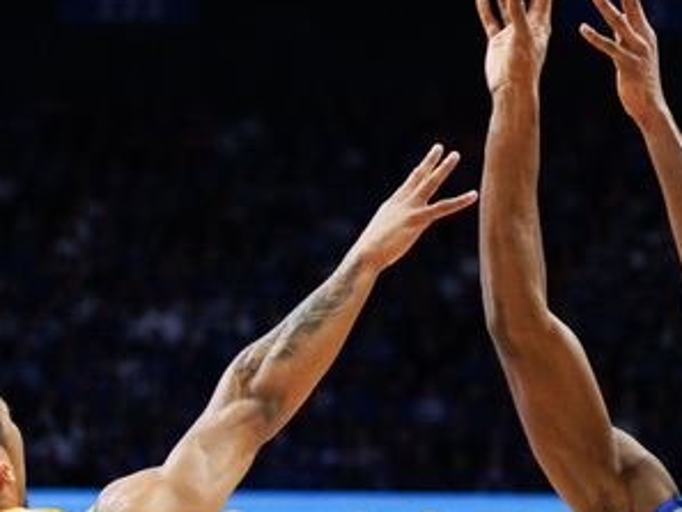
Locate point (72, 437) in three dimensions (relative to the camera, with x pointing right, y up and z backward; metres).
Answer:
(-2.54, -1.72, -22.28)

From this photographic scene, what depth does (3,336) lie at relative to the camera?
2433 centimetres

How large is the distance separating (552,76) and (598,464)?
77.7ft

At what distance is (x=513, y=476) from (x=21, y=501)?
17465mm

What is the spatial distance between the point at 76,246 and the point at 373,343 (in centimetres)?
371

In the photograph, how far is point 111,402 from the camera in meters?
23.0

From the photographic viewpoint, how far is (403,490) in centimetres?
2113

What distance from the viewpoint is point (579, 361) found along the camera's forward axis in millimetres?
4823

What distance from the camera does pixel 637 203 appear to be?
26.2m

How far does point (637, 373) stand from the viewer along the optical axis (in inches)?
902

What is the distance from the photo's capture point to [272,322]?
80.5 ft

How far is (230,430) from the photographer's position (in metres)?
4.45

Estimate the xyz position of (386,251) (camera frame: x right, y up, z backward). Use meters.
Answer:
(0.10, 0.01, -4.98)

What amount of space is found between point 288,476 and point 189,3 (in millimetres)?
8384

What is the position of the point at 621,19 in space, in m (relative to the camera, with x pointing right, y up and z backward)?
(0.56, 0.47, -4.73)

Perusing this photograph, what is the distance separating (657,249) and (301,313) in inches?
816

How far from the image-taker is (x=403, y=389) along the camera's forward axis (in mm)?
23472
